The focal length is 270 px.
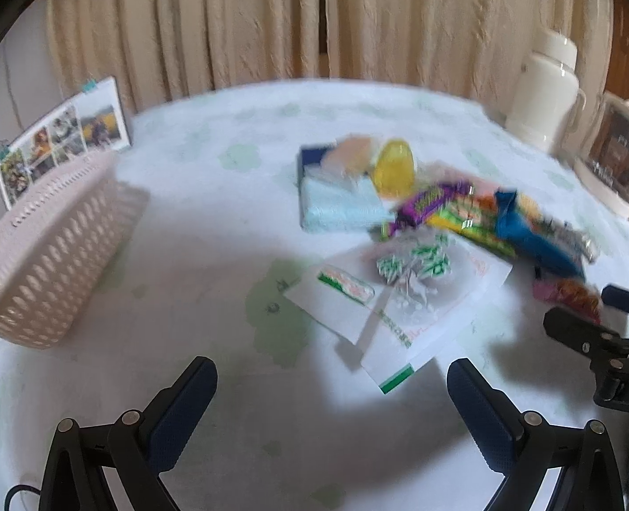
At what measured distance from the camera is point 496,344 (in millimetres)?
118

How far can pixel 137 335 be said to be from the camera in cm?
12.8

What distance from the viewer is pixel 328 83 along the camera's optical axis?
0.40 m

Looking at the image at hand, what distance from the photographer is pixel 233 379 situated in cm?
11.3

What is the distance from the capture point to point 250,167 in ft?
0.82

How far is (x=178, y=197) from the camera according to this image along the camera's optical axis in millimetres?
222

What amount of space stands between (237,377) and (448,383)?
96 millimetres

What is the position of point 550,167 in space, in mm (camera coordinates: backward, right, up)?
(-292, 366, 152)

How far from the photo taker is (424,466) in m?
0.08

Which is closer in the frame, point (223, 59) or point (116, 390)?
point (116, 390)

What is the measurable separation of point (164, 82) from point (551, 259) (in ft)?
3.44

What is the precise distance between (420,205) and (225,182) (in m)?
0.17

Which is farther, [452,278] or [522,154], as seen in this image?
[522,154]

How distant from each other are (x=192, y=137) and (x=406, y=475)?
0.41m

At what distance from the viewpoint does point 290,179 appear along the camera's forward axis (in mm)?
227

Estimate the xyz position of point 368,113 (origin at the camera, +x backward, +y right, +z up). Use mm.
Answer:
(-362, 77, 215)

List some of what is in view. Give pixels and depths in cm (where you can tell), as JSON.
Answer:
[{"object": "worktop", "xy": [206, 228], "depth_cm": 18.8}, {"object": "basket", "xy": [51, 254]}, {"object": "white pouch", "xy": [401, 299], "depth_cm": 11.1}, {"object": "yellow jelly cup", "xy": [394, 168], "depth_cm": 19.6}]

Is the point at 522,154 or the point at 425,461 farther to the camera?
the point at 522,154
